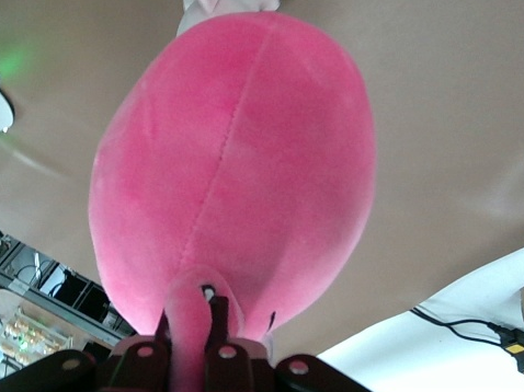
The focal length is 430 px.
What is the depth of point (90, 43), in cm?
70.7
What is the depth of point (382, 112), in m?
0.594
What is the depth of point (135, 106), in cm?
17.3
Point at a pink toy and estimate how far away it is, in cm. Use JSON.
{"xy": [234, 174], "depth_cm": 15.7}
